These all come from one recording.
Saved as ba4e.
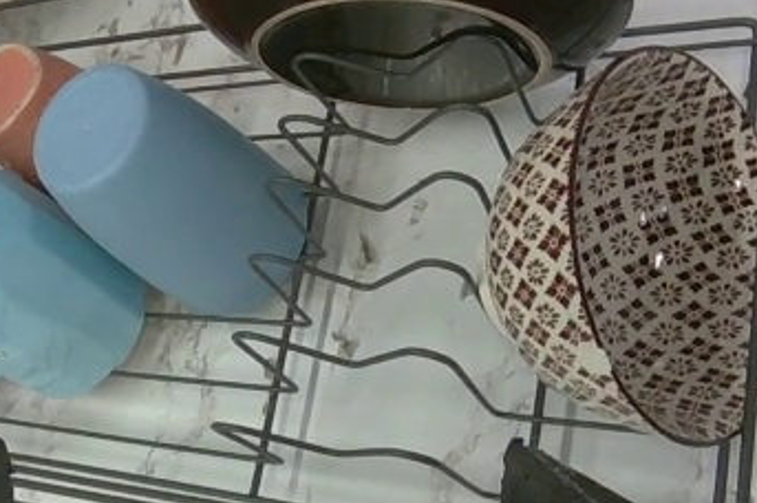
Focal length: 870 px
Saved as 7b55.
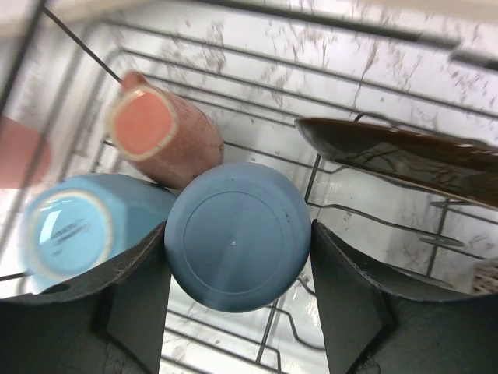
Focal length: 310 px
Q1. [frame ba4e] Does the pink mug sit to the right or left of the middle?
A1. left

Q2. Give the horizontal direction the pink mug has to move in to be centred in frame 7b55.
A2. right

